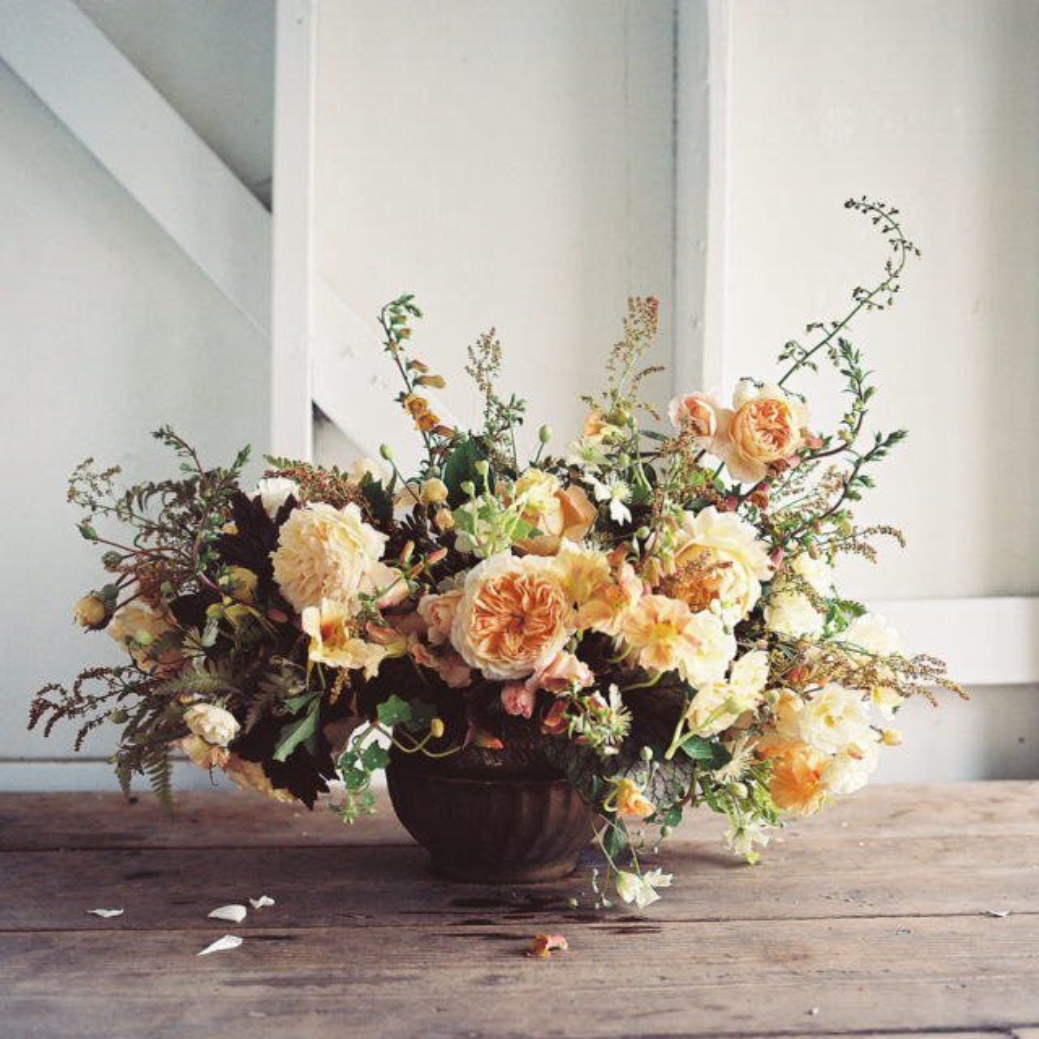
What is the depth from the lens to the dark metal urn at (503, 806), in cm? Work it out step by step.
Edges: (395, 814), (593, 814)
Real span across the line of sight: about 18.3 cm
Span in pixels = 593 - 395 = 198 px
Focal length: about 1000 px
Distance from the camera = focal length * real span / span in pixels = 1000 * 18.3 / 198 = 92.4 cm
